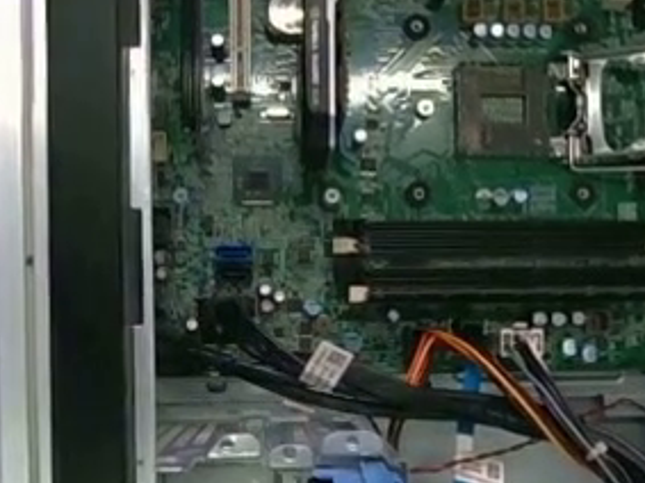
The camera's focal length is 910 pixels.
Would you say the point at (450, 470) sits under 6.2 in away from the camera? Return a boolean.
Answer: false
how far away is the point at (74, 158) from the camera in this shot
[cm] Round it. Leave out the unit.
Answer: 25
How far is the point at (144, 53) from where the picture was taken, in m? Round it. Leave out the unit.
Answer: 0.26
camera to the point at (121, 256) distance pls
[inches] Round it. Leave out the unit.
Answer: 10
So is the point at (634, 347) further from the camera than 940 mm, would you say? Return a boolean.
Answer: false
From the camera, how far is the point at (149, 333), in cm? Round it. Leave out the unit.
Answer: 25
